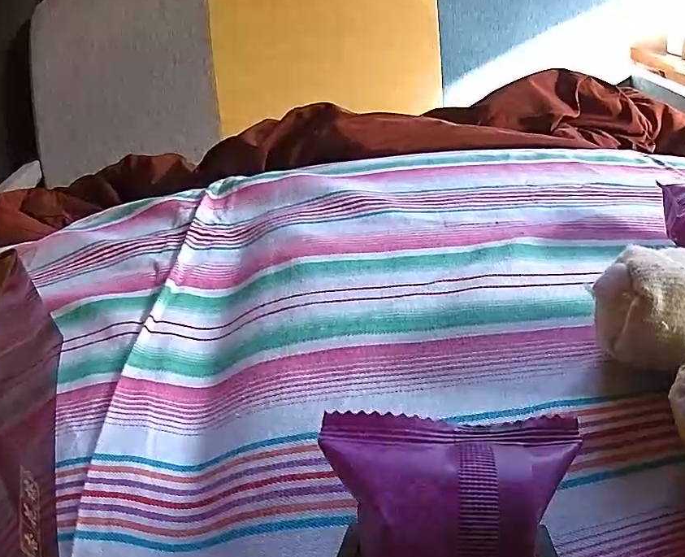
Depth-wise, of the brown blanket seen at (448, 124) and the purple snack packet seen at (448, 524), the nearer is the purple snack packet.
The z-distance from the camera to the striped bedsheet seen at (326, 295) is 21.7 cm.
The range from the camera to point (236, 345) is 20.6 cm.
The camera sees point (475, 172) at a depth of 32.4 cm.
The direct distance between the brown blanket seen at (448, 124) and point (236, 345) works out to 27.1 cm.
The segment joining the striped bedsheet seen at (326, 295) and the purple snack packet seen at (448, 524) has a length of 14.1 cm.
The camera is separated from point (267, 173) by 35.7 cm.
